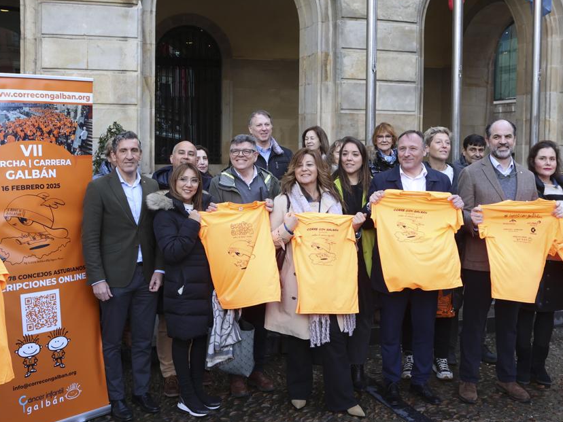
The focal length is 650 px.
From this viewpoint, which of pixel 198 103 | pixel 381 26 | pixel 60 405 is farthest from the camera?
pixel 198 103

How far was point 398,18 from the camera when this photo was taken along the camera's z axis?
10385mm

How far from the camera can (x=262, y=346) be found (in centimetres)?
556

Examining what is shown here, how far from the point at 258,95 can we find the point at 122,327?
10.8 metres

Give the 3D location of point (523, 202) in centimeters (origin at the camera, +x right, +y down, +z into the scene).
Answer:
(188, -7, 502)

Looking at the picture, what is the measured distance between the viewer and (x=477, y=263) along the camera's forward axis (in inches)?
203

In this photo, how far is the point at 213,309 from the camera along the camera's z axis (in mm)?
4937

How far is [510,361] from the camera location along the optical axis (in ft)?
17.0

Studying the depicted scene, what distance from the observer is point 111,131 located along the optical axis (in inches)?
350

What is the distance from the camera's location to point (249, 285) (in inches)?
188

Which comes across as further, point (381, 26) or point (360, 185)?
point (381, 26)

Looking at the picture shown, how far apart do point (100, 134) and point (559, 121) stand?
26.5 feet

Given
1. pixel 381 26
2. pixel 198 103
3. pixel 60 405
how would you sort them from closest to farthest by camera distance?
pixel 60 405 < pixel 381 26 < pixel 198 103

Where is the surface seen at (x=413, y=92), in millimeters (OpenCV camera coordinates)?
(2164, -1947, 10604)

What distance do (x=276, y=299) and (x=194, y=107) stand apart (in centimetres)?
1083

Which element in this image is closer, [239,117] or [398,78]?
[398,78]

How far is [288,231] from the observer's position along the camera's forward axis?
480cm

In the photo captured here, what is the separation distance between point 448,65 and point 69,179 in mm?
14165

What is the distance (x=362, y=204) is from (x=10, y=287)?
2.67 m

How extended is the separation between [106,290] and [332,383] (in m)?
1.80

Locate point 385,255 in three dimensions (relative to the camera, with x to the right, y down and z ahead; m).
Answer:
(0.79, 0.34, 4.88)

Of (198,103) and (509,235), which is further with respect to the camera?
(198,103)

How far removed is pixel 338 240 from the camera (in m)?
4.80
